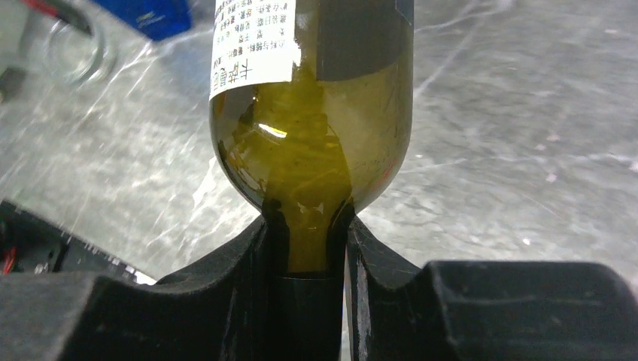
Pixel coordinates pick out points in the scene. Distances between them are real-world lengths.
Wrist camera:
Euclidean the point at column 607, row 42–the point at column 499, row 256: 9 inches
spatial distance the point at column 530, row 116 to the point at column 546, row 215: 4 inches
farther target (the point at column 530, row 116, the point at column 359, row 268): the point at column 530, row 116
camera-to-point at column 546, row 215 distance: 13 inches
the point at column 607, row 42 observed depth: 12 inches
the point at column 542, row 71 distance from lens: 13 inches
